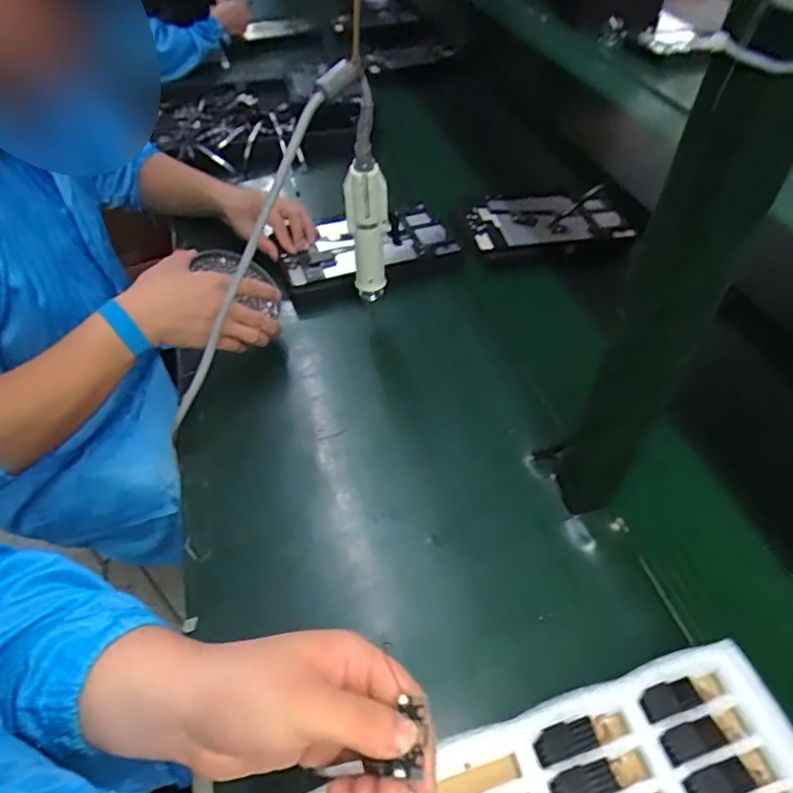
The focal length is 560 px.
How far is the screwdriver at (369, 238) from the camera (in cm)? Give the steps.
Edge pixels: (356, 159), (364, 298)
True size across the view ≈ 15.5 cm
Size in the image = √((364 − 356)² + (298 − 159)²) = 139 px
Distance = focal length × true size / size in the image = 560 × 15.5 / 139 = 62.4 cm
